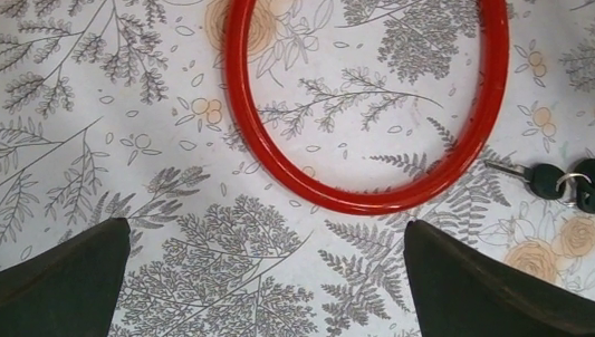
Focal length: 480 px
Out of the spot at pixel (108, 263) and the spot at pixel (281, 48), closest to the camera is the spot at pixel (108, 263).
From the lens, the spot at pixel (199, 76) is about 26.4 cm away.
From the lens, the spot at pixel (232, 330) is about 27.4 cm away.
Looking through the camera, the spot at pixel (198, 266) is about 26.9 cm away.
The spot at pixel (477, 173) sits 30.4 cm from the camera.
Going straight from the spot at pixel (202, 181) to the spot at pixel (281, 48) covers 8.8 cm.
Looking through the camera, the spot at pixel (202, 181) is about 26.7 cm away.
